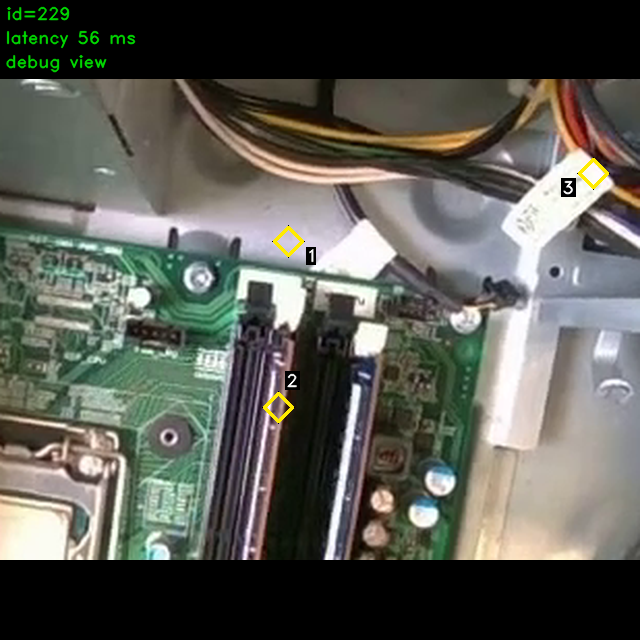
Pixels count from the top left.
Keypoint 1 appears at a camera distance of 23 centimetres.
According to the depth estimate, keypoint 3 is 20 centimetres from the camera.
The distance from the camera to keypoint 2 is 20 centimetres.
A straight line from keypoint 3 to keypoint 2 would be 9 centimetres long.
